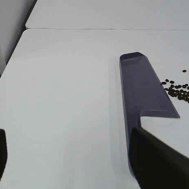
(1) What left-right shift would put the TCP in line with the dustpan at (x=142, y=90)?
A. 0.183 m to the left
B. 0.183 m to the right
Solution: B.
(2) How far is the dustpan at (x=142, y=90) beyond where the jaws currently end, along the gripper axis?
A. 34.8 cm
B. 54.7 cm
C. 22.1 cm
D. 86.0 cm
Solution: A.
